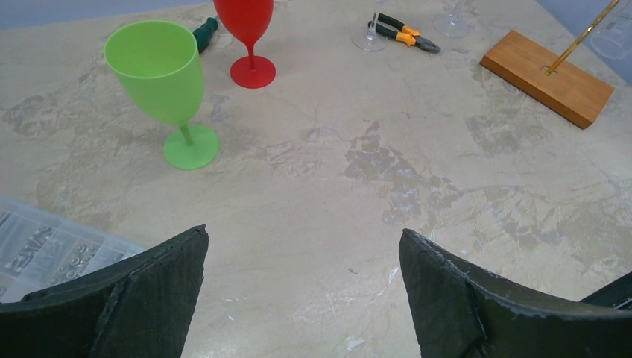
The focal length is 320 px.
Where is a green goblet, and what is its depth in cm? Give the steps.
Pixel: (152, 57)
Opposite edges: (134, 23), (215, 155)
Apparent span = √((215 − 134)² + (155 − 23)²) = 155 px
Actual span ≈ 18.0 cm
Distance from the camera = focal length × actual span / apparent span = 320 × 18.0 / 155 = 37.2 cm
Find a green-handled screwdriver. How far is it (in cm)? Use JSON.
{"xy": [203, 33], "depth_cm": 53.0}
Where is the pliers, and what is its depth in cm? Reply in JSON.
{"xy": [409, 35], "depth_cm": 59.4}
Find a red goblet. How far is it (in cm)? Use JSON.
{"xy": [244, 15], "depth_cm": 40.2}
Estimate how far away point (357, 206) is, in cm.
43.0
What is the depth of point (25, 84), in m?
0.47
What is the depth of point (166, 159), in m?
0.43
